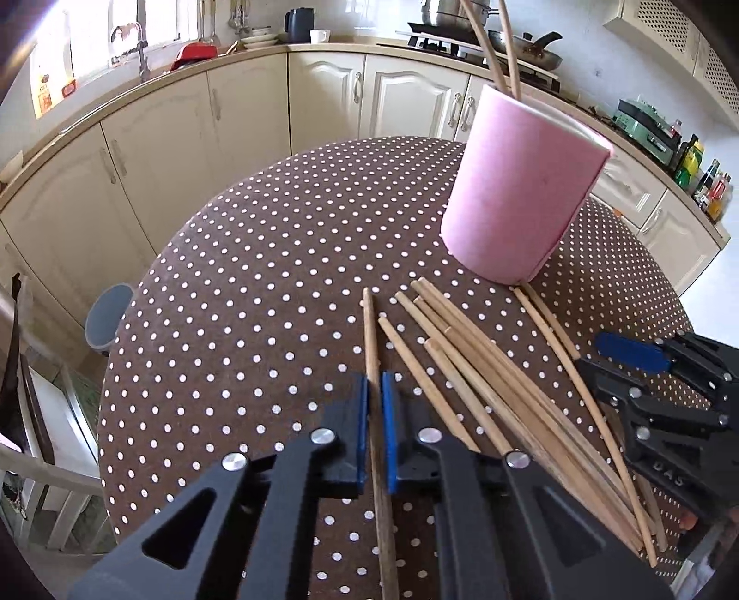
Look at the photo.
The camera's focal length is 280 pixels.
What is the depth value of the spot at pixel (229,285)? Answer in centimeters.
Close to 17.5 centimeters.
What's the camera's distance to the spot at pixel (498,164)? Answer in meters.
Depth: 0.140 meters.
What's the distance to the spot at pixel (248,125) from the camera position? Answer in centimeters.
Close to 106.9 centimeters.
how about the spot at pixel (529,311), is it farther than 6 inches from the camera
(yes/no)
yes
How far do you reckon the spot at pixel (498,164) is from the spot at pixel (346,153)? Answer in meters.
My estimate is 0.211 meters.
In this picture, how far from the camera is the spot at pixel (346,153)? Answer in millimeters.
Estimated at 296 millimeters.
